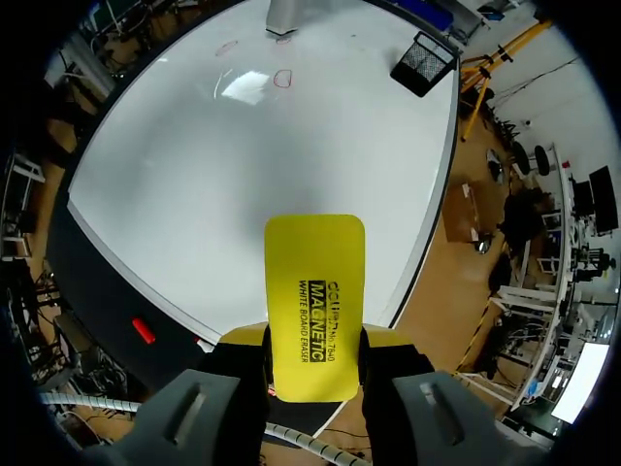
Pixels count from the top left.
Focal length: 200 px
(1) Could you estimate how far point (338, 410) is from the camera? In meters, please.
Solution: 0.229 metres
(2) Pick the nearer of point (281, 362) and point (245, 197).
Solution: Point (281, 362)
(3) whats closer to the camera point (264, 298) or point (426, 191)
Solution: Point (264, 298)
(4) whether point (347, 188) is farther from the viewer than point (335, 340)
Return a boolean.
Solution: True
